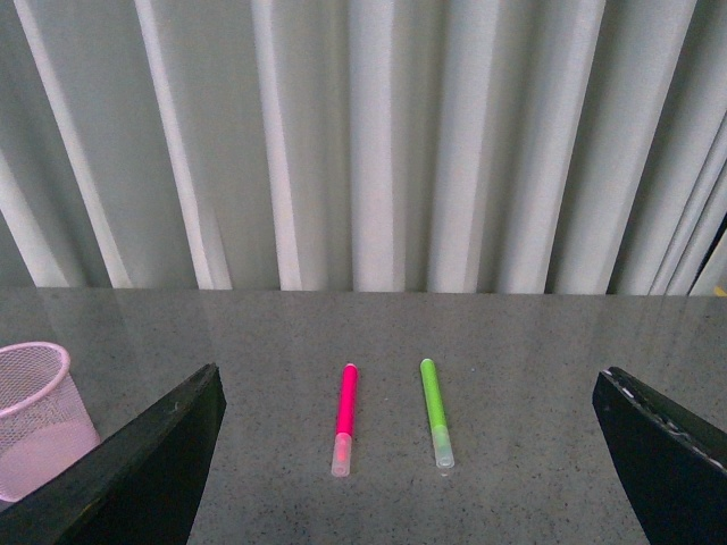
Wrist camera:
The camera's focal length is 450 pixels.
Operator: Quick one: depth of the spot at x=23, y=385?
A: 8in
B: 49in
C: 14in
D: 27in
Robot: C
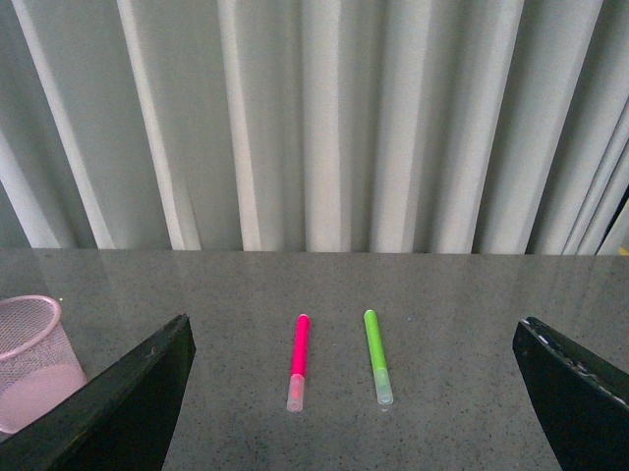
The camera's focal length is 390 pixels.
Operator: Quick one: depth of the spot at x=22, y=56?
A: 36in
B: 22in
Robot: B
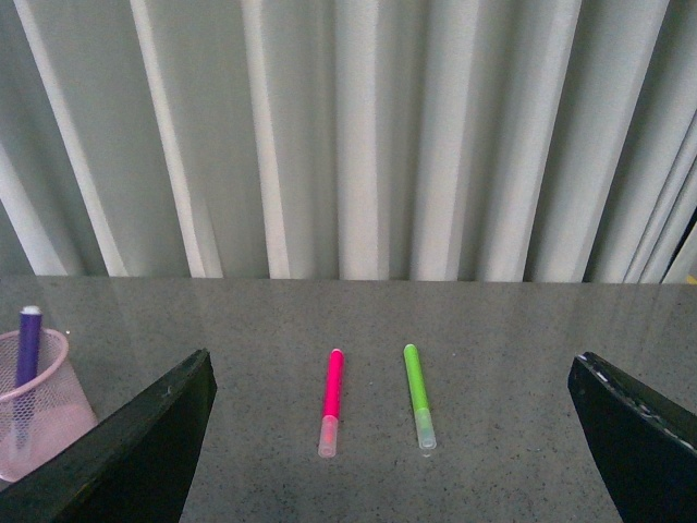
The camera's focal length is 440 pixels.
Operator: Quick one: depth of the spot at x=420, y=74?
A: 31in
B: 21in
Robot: B
